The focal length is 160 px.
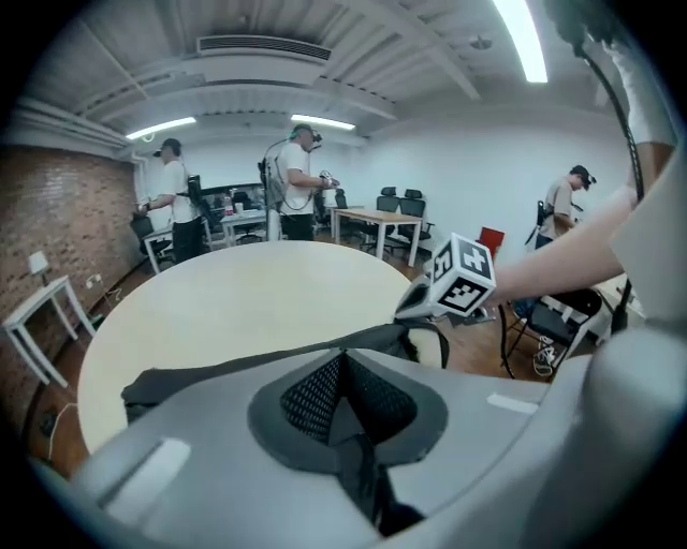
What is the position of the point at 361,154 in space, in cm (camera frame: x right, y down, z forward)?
(48.9, -306.9, 378.1)

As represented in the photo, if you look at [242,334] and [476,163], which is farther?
[476,163]

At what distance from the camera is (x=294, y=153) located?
3.405 ft

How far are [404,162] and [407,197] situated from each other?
860 mm

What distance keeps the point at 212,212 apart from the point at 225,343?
14.712 feet

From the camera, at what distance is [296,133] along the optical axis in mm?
1075

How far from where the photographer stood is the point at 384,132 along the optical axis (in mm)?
2953

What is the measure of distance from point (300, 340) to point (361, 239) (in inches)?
136.81

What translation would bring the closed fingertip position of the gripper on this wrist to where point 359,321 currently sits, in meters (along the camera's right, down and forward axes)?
(0.027, 0.059, 0.229)

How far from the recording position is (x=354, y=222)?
319.2cm

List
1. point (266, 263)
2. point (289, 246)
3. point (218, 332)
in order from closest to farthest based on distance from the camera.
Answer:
1. point (218, 332)
2. point (266, 263)
3. point (289, 246)

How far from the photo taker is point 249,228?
11.670 ft

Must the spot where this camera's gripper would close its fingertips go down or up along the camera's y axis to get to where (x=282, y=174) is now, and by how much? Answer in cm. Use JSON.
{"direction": "up", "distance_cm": 77.9}

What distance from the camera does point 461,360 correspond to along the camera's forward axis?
1038mm

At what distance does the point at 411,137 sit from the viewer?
2.487 metres

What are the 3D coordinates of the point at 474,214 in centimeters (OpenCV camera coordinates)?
(203.8, -84.3, 202.0)

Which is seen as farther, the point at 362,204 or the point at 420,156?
the point at 362,204

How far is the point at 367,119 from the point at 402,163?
5.119ft

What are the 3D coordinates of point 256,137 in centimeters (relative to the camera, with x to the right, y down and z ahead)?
(-206.6, -314.3, 293.4)

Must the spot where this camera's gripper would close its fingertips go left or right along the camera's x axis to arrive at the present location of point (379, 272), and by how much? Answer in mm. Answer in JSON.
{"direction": "right", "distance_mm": 115}

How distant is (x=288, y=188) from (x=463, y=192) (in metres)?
2.593

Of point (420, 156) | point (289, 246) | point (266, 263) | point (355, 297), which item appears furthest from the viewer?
point (420, 156)

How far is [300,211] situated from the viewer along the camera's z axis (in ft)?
4.030

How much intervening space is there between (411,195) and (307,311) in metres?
3.071

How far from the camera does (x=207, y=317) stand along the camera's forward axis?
30.3cm

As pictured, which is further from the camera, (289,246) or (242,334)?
(289,246)

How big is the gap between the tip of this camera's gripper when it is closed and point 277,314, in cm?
28.2
